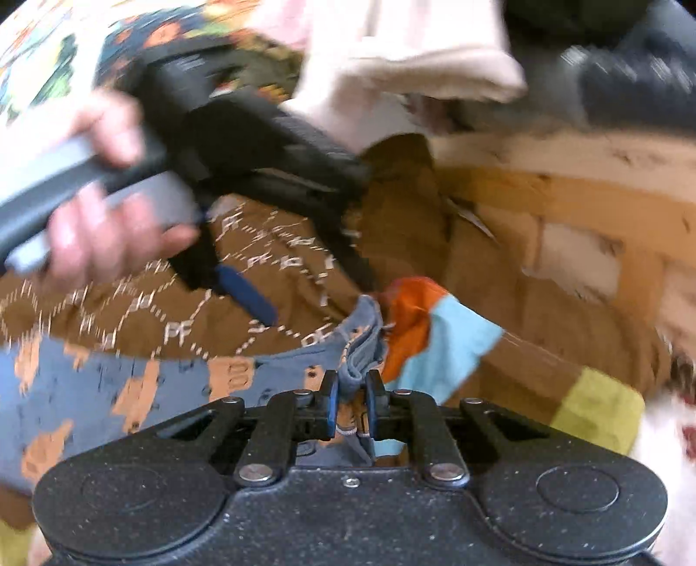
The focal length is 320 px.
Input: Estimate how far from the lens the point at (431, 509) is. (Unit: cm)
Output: Looks like 4.5 centimetres.
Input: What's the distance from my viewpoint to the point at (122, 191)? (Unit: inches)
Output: The depth is 4.2 inches.
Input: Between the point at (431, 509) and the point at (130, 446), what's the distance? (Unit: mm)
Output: Roughly 64 millimetres in a straight line.
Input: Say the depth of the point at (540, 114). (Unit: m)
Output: Approximately 0.286 metres.
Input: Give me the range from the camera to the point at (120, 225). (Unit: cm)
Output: Close to 10.6 centimetres.
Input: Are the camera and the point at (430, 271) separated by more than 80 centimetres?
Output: no
